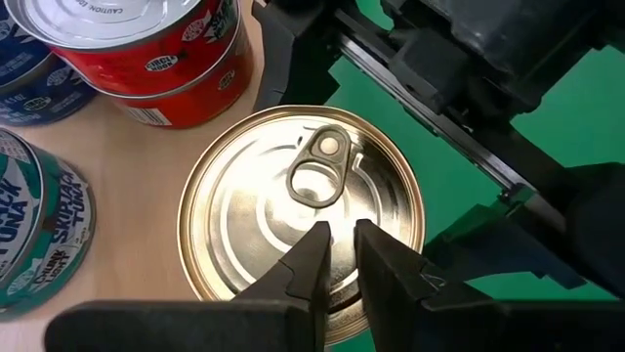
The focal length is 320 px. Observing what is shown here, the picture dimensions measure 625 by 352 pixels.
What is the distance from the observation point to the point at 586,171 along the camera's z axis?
9.9 centimetres

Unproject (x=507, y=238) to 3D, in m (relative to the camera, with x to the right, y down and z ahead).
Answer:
(0.059, 0.018, 0.096)

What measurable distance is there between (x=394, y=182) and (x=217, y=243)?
0.06m

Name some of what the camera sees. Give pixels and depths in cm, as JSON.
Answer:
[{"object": "gold-topped can", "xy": [244, 215], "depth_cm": 10.8}]

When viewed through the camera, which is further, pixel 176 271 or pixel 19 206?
pixel 176 271

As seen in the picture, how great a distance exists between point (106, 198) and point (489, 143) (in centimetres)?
17.0

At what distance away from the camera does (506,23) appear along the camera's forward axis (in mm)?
73

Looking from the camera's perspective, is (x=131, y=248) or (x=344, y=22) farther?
(x=131, y=248)

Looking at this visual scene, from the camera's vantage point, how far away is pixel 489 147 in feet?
0.34

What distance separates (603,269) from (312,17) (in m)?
0.11

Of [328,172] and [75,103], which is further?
[75,103]

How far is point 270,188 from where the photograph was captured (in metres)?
0.11

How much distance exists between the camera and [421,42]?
0.09 metres

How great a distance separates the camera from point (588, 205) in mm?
86

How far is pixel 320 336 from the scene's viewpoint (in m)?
0.07

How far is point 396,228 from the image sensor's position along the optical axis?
0.358ft

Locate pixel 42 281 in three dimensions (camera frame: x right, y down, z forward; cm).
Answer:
(-10.9, 4.1, 12.5)
